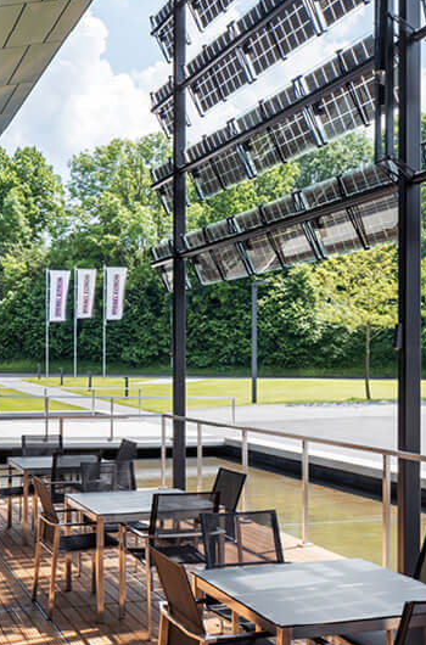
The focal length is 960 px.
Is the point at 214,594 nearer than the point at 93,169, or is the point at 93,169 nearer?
the point at 214,594

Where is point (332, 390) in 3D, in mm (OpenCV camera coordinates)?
(5144, 2894, 42215)

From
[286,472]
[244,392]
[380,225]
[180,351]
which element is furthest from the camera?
[244,392]

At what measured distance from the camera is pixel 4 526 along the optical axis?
8.70 meters

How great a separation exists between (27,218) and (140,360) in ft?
34.6

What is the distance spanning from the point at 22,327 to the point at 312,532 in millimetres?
40498

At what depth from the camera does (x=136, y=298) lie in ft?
167

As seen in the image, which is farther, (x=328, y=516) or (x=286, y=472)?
(x=286, y=472)

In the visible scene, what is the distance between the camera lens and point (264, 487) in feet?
46.8

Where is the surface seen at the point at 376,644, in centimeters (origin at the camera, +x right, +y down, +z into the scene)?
(64, 128, 394)

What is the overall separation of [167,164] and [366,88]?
4.24 meters

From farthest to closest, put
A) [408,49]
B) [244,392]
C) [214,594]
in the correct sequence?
1. [244,392]
2. [408,49]
3. [214,594]

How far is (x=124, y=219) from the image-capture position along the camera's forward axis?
49.2 m

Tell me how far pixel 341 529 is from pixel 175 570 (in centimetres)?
762

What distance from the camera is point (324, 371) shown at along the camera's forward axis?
5006 centimetres

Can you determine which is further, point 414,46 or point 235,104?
point 235,104

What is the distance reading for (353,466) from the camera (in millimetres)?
13790

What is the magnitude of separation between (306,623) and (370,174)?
5.50 meters

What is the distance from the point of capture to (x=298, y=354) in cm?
4991

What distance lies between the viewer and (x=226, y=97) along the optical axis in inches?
454

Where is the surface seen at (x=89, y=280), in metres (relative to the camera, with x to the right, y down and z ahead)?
(-4.25, -1.45, 32.69)

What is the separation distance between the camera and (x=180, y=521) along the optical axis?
5.93 m

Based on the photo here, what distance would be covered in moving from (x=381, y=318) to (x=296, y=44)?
2550cm
